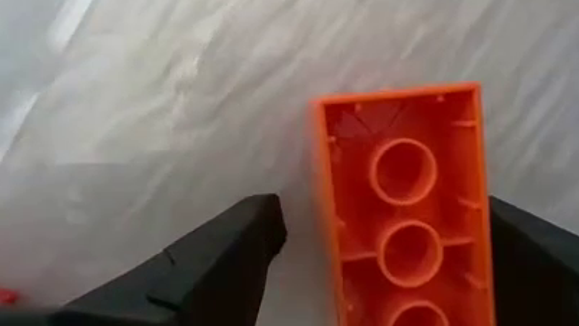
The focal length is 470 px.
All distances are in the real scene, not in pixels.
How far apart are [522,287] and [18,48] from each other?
10.6 cm

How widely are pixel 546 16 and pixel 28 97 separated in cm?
11.4

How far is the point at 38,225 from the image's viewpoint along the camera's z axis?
9.9 centimetres

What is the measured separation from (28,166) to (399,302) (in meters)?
0.078

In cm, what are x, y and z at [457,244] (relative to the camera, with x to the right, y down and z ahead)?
(3.1, 1.5, 8.4)

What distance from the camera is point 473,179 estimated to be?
8.1 cm

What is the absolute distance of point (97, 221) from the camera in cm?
10.0

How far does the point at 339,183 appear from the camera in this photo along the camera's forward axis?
8.9 centimetres

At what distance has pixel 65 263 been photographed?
101mm

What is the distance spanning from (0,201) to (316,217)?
2.57 inches

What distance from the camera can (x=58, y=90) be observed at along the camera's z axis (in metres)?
0.097

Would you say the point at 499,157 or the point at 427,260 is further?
the point at 499,157

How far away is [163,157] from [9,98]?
0.033m

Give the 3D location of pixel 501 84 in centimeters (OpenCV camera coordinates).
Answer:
(4.8, -1.8, 10.3)

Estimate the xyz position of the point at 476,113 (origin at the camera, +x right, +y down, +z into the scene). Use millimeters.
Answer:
(33, -9, 79)

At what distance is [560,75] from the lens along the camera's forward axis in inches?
4.08

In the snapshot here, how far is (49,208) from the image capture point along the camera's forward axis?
99mm

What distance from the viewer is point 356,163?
0.290ft
